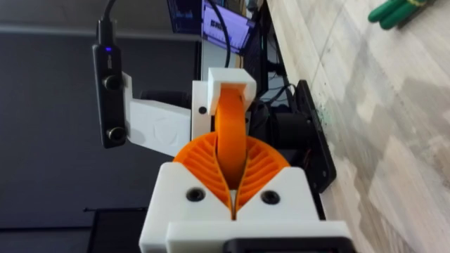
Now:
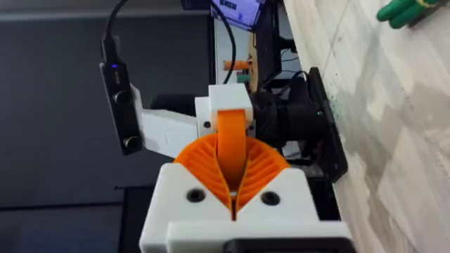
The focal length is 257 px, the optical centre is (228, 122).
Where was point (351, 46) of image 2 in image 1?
[340, 54]
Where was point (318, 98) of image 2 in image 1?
[306, 108]
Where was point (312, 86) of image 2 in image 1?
[300, 97]
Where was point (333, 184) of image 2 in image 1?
[320, 194]
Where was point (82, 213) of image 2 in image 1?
[44, 237]
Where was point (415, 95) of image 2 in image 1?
[405, 91]
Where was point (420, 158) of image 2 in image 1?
[412, 152]
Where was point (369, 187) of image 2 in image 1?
[359, 191]
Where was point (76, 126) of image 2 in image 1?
[50, 142]
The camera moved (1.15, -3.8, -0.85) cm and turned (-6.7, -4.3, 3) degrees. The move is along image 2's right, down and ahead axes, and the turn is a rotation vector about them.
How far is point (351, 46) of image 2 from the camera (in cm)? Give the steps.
Same point in image 1: (340, 54)
Lens distortion: small
Corrected for the turn = (340, 54) rotated by (6.7, 4.3, -3) degrees = (364, 11)
Parallax in y = 11 − 46 = -35 px
Pixels from centre = 11 − 122 = -111 px
Depth = (focal length × move down − pixels from centre × move ahead) ÷ parallax = (257 × (-3.8) − (-111) × (-0.85)) ÷ (-35) = (-976.6 − 94.35) ÷ (-35) = -1070.95 ÷ (-35) = 30.6 cm
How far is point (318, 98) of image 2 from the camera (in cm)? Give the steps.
Same point in image 1: (306, 108)
Lens distortion: small
Corrected for the turn = (306, 108) rotated by (6.7, 4.3, -3) degrees = (327, 72)
Parallax in y = 72 − 98 = -26 px
Pixels from centre = 72 − 122 = -50 px
Depth = (focal length × move down − pixels from centre × move ahead) ÷ parallax = (257 × (-3.8) − (-50) × (-0.85)) ÷ (-26) = (-976.6 − 42.5) ÷ (-26) = -1019.1 ÷ (-26) = 39.2 cm
